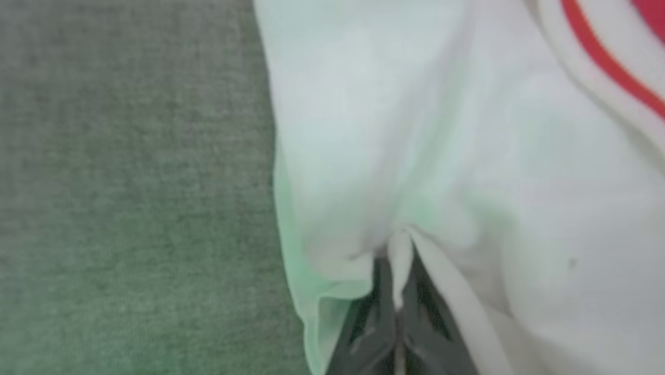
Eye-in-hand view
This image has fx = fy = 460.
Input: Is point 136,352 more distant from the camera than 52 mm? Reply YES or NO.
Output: YES
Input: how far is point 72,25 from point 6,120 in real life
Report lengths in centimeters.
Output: approximately 2.2 cm
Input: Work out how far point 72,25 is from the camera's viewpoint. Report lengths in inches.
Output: approximately 3.7 in
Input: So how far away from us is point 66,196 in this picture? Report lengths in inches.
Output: approximately 3.7 in
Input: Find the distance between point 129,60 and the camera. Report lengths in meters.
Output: approximately 0.096 m
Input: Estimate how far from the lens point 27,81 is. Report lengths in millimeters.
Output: approximately 94 mm
